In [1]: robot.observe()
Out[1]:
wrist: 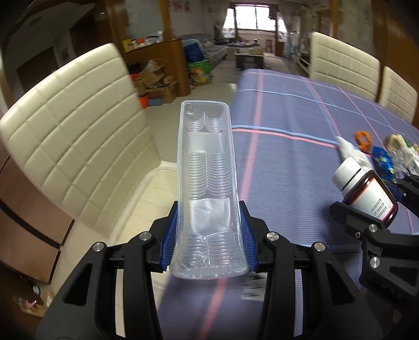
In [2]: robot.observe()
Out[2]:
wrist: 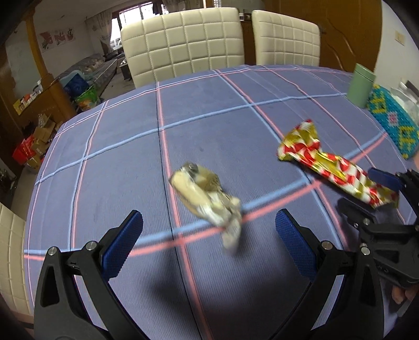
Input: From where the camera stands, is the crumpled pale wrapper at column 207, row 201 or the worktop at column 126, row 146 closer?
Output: The crumpled pale wrapper
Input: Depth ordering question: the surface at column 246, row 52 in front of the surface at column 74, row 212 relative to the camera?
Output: No
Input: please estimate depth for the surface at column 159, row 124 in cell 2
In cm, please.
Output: Approximately 25.0 centimeters
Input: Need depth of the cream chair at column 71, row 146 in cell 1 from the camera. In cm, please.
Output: Approximately 27.4 centimeters
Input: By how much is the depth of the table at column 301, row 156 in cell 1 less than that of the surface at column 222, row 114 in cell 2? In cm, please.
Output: 5.5 centimeters
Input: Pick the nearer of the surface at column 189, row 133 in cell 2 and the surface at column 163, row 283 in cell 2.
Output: The surface at column 163, row 283 in cell 2
